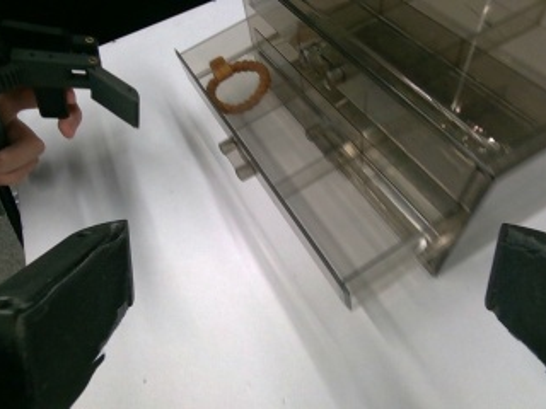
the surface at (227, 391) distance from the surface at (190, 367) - 1.1 inches
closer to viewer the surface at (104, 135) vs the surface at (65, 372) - The surface at (65, 372)
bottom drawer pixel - (311, 212)
